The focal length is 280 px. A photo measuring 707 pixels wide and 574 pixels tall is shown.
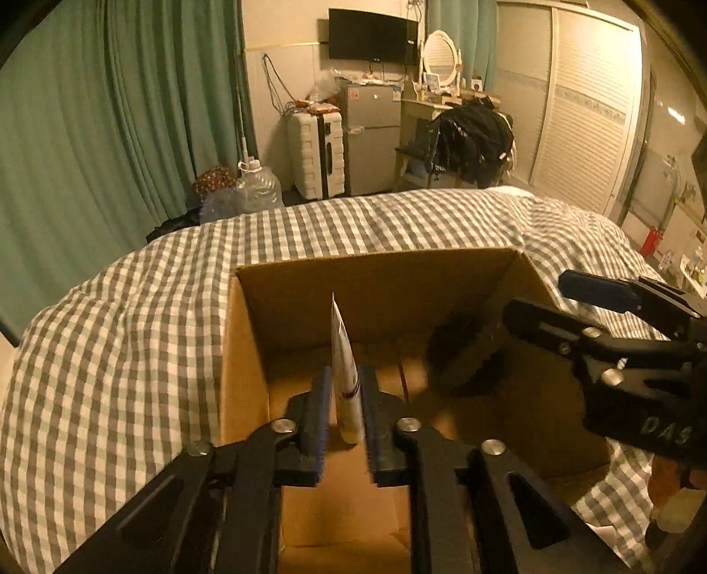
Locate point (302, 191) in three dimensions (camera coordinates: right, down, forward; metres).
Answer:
(-0.336, -0.643, 1.755)

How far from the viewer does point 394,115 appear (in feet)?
5.216

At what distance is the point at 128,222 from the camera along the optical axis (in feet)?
3.999

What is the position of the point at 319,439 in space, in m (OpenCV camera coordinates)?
(-0.010, 0.047, 0.075)

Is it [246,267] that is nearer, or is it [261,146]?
[246,267]

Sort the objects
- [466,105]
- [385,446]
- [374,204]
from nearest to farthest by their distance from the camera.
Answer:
[385,446] → [374,204] → [466,105]

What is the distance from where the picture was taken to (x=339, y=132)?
1.494 meters

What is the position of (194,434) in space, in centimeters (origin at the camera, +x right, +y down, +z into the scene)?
(-12.3, 11.3, 16.6)

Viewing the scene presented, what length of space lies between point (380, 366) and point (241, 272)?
0.144 metres

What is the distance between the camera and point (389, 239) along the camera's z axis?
327 mm

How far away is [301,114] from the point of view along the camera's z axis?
138.9 centimetres

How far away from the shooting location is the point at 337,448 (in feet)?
0.622

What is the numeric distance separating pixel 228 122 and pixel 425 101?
1.428 m

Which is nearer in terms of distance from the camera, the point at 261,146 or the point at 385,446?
the point at 385,446

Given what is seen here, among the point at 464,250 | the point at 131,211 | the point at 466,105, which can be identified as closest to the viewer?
the point at 464,250

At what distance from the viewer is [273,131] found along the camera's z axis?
5.539 feet

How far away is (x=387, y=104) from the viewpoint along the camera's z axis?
1524 millimetres

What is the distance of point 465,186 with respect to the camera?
1.286 metres

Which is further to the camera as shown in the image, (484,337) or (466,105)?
(466,105)

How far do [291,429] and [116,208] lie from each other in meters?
1.702

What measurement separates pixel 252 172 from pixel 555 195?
2.397m

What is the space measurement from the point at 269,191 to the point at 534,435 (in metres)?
1.463

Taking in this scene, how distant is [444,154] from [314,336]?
123.5 cm
